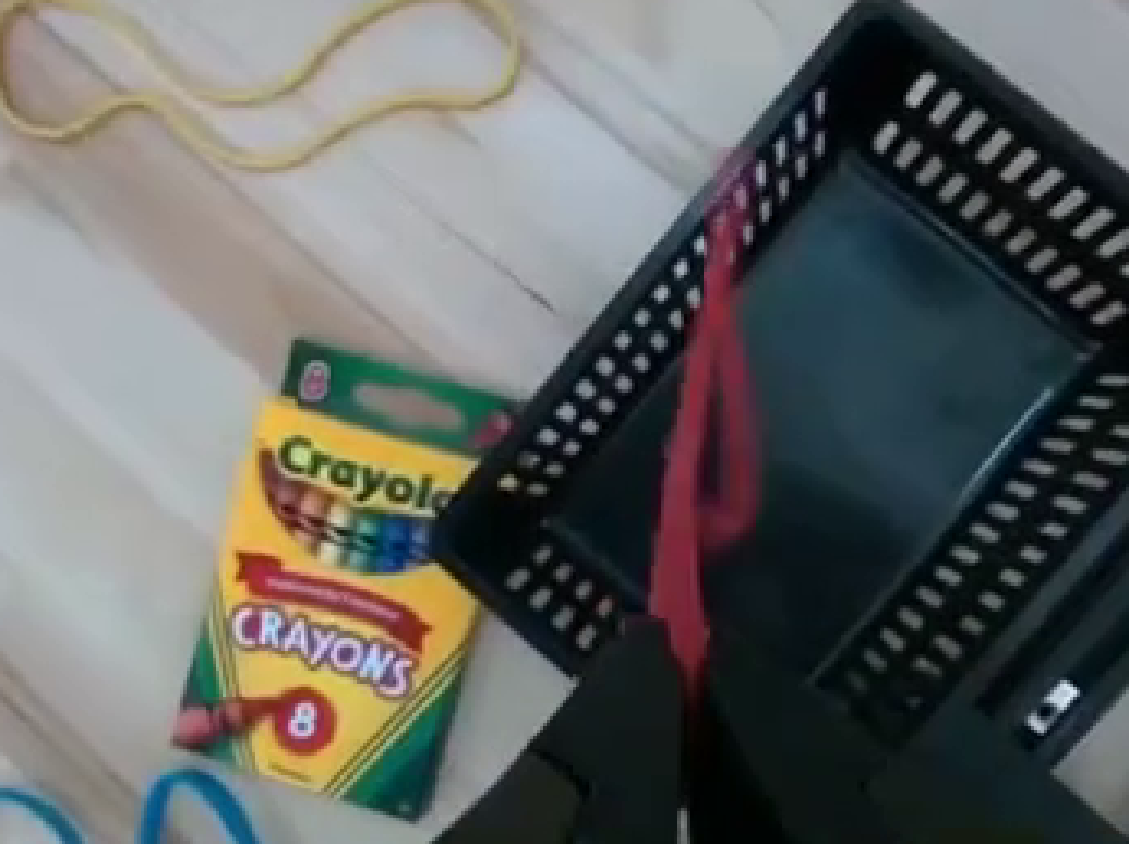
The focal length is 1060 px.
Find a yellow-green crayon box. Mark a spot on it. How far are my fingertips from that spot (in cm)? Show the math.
Where the fingertips would meet: at (675, 662), depth: about 10.9 cm
Yellow-green crayon box: at (335, 633), depth: about 28.2 cm
Ahead = object depth - fingertip depth = 28.2 - 10.9 = 17.3 cm
Right of the fingertips: about -7.4 cm
Down from the fingertips: about 2.2 cm
Total distance = sqrt(ahead^2 + right^2 + down^2) = sqrt(17.3^2 + (-7.4)^2 + 2.2^2) = 18.9 cm
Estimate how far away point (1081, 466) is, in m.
0.247
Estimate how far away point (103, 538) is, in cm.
29.9
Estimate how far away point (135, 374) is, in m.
0.297
